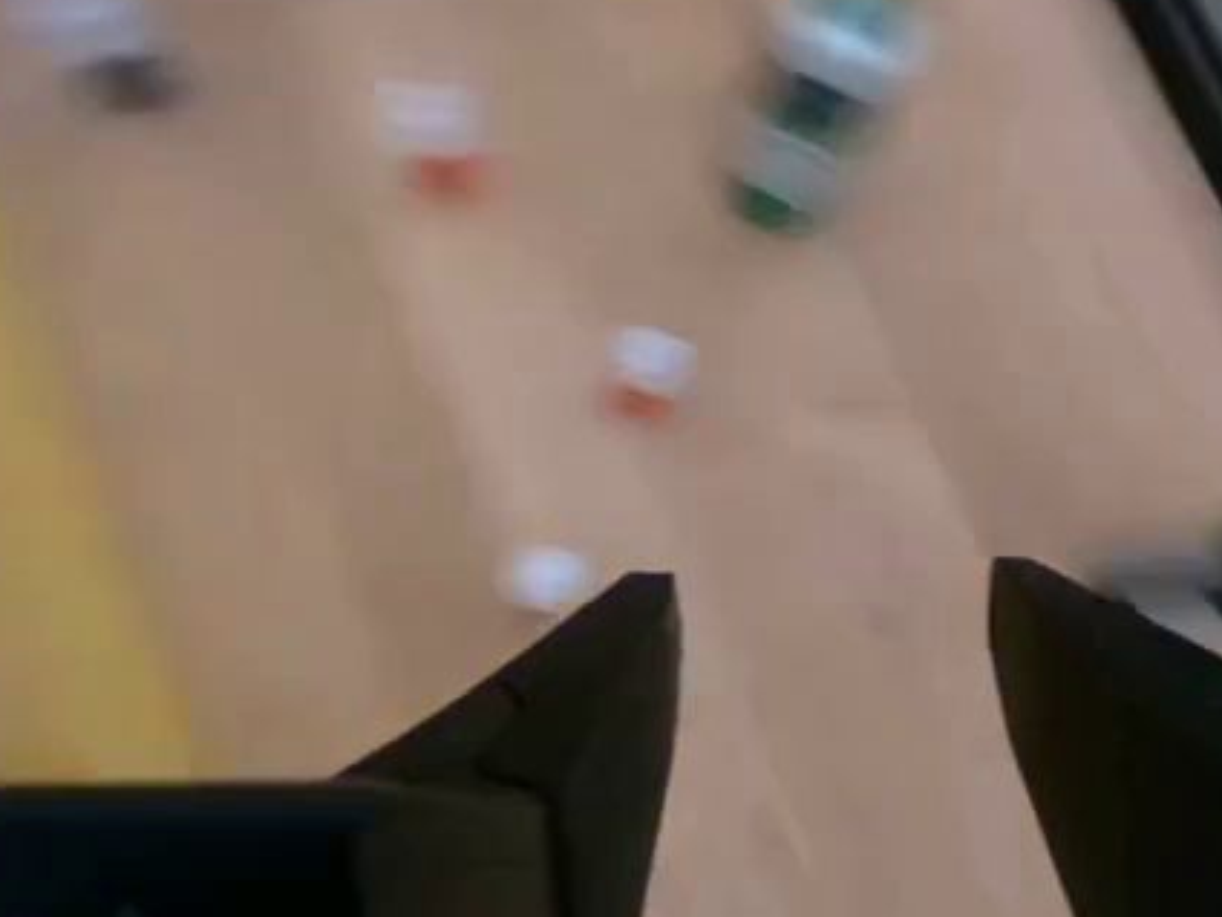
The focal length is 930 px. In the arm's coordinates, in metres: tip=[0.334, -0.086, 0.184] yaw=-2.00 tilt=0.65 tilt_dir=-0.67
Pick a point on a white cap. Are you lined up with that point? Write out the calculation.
White cap: at (427, 111)
Where the gripper would land if it went straight down: (674, 654)
Gap right in the image ~ -0.082 m
Gap up in the image ~ 0.156 m
Image right, in the arm's axes = (cos(yaw), sin(yaw)) = (cos(-2.00), sin(-2.00)) = (-0.416, -0.909)
Image up, in the arm's axes = (-sin(yaw), cos(yaw)) = (0.909, -0.416)
Move = gap right * image right + gap up * image up = -0.082 * (-0.416, -0.909) + 0.156 * (0.909, -0.416) = (0.176, 0.010) m
Goal = tip + move = (0.334, -0.086) + (0.176, 0.010) = (0.510, -0.076) m
Distance to move = sqrt(0.176**2 + 0.010**2) = 0.176 m
Lined up (within 0.02 m)? 0.176 >= 0.02, so no
